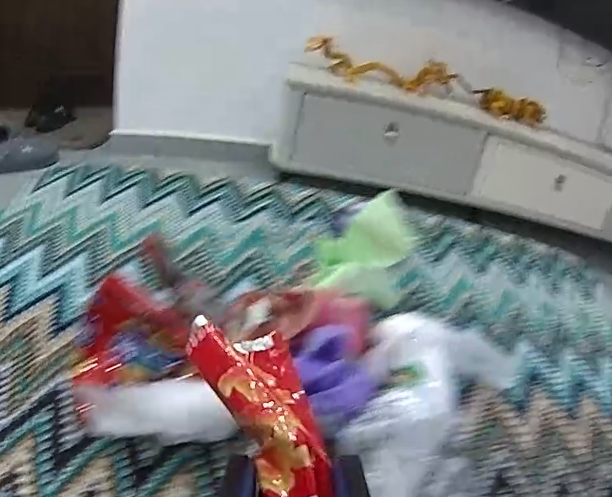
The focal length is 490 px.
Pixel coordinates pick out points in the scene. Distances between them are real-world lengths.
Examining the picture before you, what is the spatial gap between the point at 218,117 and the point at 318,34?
46.3 centimetres

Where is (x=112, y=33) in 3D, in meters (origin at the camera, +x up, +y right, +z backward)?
(1.054, -0.886, -2.018)

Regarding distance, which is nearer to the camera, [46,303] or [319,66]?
[46,303]

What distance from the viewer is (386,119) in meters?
1.424

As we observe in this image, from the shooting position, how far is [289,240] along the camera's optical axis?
0.398m

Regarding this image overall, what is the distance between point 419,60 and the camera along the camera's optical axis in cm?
160.4

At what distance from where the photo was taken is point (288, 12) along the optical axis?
4.953 feet

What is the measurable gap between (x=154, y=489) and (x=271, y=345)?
0.113 metres

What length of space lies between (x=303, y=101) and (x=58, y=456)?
130.2 cm

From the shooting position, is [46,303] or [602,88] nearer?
[46,303]

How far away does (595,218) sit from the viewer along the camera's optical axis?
1615mm

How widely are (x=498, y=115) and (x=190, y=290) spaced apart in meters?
1.547

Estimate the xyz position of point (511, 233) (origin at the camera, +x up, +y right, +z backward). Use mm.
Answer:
(78, 764, -1709)

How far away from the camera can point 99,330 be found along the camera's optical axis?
0.718 ft

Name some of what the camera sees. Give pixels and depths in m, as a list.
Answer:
- low TV cabinet (475,165): 1.512 m
- green paper (366,240): 0.290 m
- red snack bag (267,409): 0.118 m

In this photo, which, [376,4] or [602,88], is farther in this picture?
[602,88]

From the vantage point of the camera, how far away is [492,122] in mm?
1468

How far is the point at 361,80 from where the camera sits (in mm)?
1495
